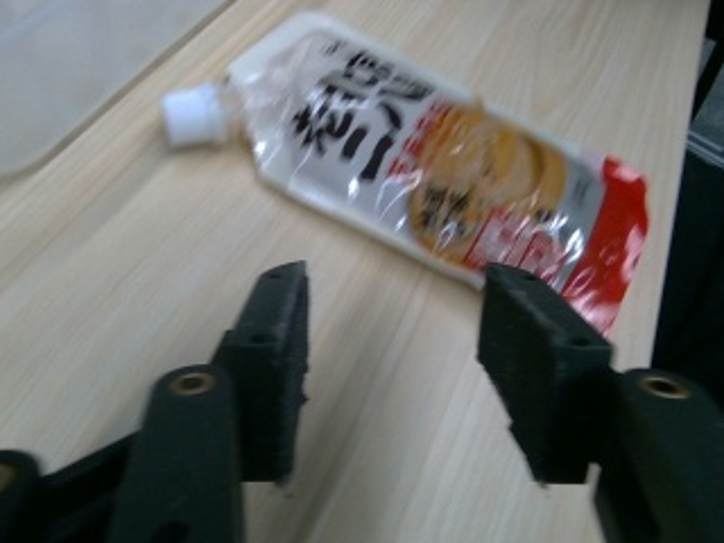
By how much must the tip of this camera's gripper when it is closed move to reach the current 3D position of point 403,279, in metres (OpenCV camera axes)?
(0.006, -0.005, 0.052)

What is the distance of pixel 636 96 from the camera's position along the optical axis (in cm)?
24.1

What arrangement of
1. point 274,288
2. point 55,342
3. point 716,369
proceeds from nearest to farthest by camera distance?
1. point 274,288
2. point 55,342
3. point 716,369

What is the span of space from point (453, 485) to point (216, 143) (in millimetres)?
134

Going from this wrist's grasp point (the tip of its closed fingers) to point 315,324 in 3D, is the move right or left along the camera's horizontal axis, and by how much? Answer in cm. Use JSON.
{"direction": "left", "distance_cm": 2.2}

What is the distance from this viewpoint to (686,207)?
0.307 metres

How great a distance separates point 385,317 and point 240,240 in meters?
0.053

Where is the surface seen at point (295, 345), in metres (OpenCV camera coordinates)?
(-0.012, 0.013, 0.088)

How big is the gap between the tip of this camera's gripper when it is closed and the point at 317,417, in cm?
4.7

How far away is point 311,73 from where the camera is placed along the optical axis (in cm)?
18.2

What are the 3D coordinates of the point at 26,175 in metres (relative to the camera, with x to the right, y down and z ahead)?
(-0.107, -0.031, 0.154)

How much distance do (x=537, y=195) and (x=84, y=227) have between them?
14.8 centimetres

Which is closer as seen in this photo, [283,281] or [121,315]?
[283,281]

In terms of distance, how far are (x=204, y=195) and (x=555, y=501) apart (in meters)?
0.145

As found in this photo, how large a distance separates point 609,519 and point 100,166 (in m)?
0.168

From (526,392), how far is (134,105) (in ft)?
0.539

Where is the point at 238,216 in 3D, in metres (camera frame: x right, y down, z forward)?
(-0.041, -0.019, 0.164)

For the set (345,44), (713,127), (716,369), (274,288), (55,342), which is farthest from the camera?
(713,127)

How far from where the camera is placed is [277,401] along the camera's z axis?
0.074 metres

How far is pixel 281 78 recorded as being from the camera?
0.591 ft

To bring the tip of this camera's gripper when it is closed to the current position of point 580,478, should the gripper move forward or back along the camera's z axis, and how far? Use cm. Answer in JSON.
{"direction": "back", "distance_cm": 3.6}

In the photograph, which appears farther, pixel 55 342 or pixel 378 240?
pixel 378 240

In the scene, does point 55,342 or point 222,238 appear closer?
point 55,342

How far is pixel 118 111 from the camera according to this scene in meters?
0.173

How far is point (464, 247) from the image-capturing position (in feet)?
0.536

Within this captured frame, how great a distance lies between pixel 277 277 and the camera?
0.102 m

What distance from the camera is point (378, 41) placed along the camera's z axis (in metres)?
0.219
